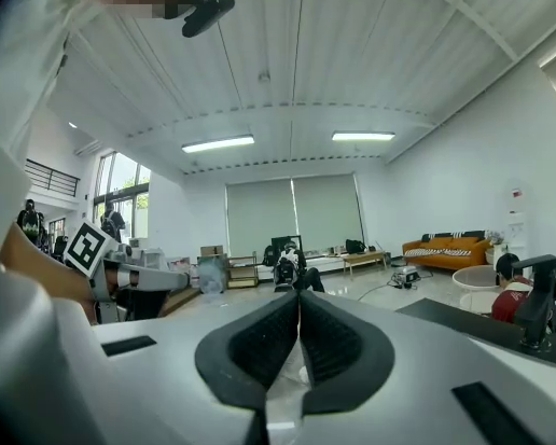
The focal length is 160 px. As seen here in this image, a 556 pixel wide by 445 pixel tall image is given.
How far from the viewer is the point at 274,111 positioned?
2159 millimetres

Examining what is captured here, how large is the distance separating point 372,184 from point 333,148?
1.60 m

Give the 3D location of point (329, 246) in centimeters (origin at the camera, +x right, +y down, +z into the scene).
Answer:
(135.2, 64.6, 417.1)

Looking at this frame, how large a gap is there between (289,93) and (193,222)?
12.480 feet

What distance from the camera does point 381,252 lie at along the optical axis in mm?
3169

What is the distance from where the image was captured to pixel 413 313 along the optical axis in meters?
0.39

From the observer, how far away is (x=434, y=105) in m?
1.61

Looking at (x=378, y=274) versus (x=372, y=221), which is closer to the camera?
(x=378, y=274)

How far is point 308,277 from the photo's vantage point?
236.1 centimetres

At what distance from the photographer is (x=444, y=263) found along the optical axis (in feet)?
6.12

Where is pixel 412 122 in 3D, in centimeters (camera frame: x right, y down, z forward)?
(232.4, -176.4, 197.4)

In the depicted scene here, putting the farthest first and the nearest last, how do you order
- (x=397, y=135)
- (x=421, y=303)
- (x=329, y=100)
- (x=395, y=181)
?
(x=395, y=181)
(x=397, y=135)
(x=329, y=100)
(x=421, y=303)

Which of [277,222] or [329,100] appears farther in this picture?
[277,222]

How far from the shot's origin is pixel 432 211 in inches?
100.48

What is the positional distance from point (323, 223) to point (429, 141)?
125.81 inches

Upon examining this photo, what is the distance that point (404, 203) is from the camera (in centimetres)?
341.6

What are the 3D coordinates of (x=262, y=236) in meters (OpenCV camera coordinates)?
(-0.410, 0.368, 4.260)

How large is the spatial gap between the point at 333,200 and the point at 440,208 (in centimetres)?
258.2

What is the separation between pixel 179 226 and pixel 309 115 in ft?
13.63

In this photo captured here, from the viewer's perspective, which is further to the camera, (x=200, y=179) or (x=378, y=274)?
(x=200, y=179)

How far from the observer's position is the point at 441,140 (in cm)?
198.3

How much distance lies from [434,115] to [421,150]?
85.5cm

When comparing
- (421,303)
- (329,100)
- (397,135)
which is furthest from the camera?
(397,135)
